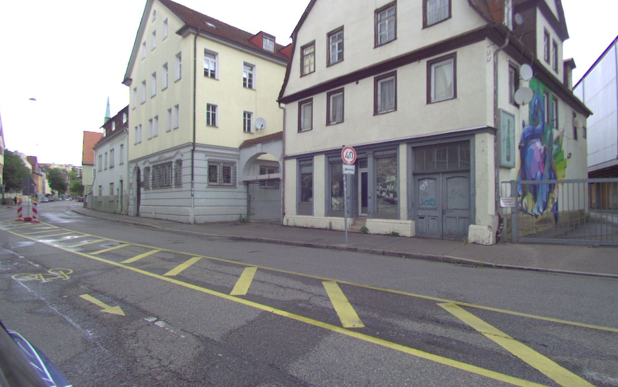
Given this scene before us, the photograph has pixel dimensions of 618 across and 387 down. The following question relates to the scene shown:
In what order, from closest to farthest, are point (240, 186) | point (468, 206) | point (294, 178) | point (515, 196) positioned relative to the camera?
point (468, 206), point (515, 196), point (294, 178), point (240, 186)

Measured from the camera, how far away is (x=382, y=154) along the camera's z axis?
13.5 m

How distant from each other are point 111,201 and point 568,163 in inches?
1390

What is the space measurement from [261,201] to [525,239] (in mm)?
15268

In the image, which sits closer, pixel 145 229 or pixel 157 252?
pixel 157 252

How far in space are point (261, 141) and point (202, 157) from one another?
12.0ft

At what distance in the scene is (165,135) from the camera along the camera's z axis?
21278mm

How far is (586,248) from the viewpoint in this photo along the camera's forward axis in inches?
375

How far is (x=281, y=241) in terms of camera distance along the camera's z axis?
1197 centimetres

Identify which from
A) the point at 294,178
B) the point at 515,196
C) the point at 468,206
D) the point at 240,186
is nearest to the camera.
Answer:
the point at 468,206

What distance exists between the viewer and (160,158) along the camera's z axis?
71.7 feet

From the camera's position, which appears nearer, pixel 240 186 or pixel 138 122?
pixel 240 186

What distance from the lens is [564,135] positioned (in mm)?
17176

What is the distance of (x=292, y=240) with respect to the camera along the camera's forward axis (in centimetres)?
1195

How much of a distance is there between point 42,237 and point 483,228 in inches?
645

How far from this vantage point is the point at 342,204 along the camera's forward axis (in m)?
15.1

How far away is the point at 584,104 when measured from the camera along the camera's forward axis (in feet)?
63.1

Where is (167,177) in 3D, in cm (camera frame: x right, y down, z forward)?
(-929, -105, 2153)

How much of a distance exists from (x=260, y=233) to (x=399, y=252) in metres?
6.90

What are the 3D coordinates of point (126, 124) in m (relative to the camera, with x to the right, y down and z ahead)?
(-16.12, -5.90, 28.77)

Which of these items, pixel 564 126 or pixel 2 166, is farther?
pixel 2 166

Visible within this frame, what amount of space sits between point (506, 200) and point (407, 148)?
146 inches

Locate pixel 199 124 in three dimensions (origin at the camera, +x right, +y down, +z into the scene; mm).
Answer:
(-6381, -3919, 19077)
